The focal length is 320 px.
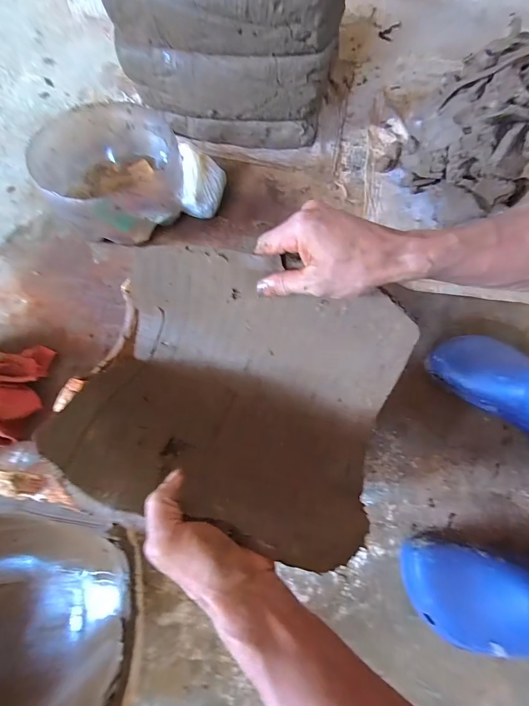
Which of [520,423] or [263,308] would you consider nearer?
[263,308]

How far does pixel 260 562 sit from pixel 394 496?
273mm

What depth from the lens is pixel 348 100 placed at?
0.739 meters

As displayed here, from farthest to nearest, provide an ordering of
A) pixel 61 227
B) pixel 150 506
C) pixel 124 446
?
pixel 61 227 → pixel 124 446 → pixel 150 506

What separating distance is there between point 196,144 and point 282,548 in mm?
787

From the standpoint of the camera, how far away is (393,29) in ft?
2.906

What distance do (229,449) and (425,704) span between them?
368 millimetres

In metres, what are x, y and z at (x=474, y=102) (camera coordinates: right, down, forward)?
(0.327, -0.392, 0.506)

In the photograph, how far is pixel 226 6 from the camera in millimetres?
496

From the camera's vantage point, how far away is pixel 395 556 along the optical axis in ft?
1.401

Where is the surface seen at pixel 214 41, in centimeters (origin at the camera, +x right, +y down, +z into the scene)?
(-8.5, -52.7, 55.0)

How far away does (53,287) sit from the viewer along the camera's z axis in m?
0.581

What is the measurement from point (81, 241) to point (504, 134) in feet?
2.453

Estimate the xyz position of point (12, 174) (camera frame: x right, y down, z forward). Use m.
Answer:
(-0.537, -0.381, 0.692)

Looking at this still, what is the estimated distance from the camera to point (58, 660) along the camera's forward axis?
34.7 cm

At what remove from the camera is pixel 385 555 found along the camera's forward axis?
1.404 ft

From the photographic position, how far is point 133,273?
60.3cm

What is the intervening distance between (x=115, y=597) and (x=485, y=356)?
56.4 cm

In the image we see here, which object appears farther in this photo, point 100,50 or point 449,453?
point 100,50

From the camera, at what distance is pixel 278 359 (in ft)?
1.347

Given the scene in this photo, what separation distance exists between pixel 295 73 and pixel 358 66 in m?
0.410

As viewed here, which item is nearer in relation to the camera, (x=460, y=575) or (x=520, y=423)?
(x=460, y=575)

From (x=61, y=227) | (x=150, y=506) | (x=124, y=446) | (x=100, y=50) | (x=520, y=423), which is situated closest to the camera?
(x=150, y=506)
